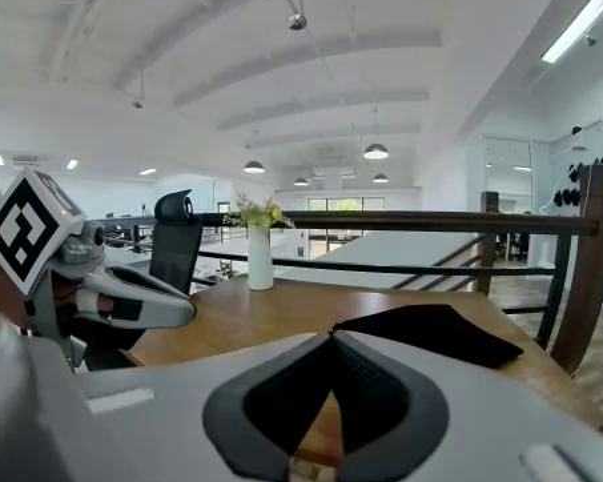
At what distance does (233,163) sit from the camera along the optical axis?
5599mm

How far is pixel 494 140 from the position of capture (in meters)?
2.211

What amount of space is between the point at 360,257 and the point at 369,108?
142.89 inches

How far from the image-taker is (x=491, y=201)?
1520 mm

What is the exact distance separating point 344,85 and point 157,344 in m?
4.559

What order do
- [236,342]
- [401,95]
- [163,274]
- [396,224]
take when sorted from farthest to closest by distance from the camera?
[401,95], [163,274], [396,224], [236,342]

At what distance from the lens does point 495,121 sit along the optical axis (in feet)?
6.237

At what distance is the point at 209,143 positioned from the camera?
16.531 feet

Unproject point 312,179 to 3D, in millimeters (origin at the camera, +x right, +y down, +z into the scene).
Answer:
(336, -2128, 6740)

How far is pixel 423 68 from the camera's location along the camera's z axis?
8.084 ft

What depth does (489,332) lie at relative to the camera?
33.7 cm

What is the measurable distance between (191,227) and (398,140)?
222.90 inches

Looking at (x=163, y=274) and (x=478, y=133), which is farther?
(x=478, y=133)

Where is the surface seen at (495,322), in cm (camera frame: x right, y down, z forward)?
(49.3, 22.3, 36.1)

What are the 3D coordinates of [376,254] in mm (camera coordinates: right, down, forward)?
(838, 163, 2172)

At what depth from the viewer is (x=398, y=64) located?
8.314 feet

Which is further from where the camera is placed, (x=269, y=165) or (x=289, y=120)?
(x=269, y=165)

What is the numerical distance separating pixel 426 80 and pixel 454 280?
3691mm

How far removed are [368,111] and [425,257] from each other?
372.0cm

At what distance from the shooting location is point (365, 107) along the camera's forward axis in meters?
3.798

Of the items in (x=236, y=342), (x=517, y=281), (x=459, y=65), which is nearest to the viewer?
(x=236, y=342)

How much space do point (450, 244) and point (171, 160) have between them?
5.975 m

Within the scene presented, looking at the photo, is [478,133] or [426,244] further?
[478,133]
